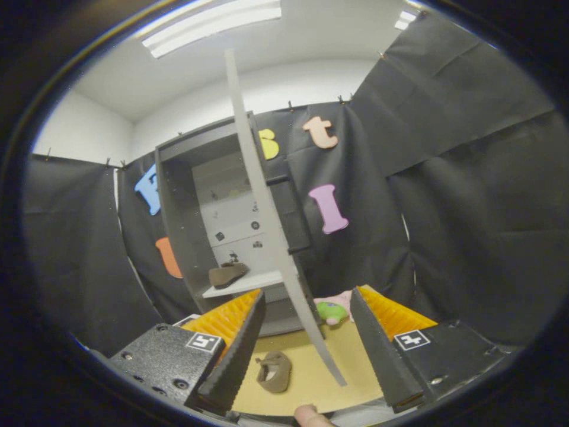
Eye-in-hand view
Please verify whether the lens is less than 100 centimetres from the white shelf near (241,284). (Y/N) Y
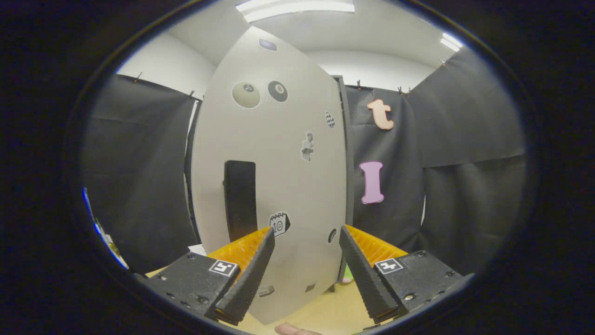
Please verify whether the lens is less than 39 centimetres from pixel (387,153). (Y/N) N
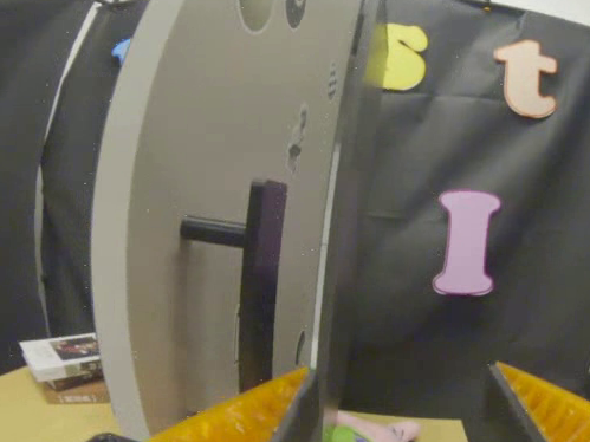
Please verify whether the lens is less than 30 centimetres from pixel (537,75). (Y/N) N
